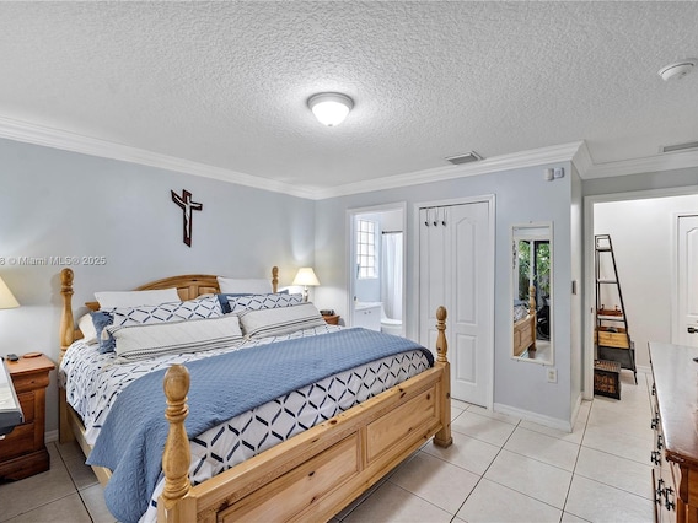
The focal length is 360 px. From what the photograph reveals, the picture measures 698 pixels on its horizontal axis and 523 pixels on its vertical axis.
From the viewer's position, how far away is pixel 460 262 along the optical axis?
12.0ft

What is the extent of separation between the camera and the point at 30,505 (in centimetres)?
200

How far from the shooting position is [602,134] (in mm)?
2726

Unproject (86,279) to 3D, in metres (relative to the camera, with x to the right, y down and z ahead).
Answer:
(-2.15, 0.15, 2.87)

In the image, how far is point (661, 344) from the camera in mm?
2326

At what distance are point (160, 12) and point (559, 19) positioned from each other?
1625 mm

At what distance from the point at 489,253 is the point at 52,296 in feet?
12.3

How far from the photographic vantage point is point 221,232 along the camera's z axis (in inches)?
150

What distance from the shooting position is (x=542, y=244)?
318 centimetres

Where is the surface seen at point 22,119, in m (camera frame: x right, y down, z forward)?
(-2.31, -1.00, 2.46)

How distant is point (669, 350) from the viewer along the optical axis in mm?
2191

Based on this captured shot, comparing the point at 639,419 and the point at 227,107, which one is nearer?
the point at 227,107

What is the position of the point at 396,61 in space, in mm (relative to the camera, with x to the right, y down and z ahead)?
(234, -997, 1782)

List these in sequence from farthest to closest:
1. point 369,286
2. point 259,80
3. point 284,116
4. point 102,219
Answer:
point 369,286 → point 102,219 → point 284,116 → point 259,80

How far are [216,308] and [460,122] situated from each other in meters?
2.37

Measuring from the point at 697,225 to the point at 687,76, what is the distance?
3.19m

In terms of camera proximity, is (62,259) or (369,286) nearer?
(62,259)

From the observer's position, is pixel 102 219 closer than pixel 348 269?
Yes

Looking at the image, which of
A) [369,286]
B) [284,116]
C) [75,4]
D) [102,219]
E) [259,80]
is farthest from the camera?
[369,286]

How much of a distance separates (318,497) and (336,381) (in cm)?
55

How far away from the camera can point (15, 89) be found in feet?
6.67

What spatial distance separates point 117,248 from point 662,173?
16.2 ft

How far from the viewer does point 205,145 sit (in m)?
3.01
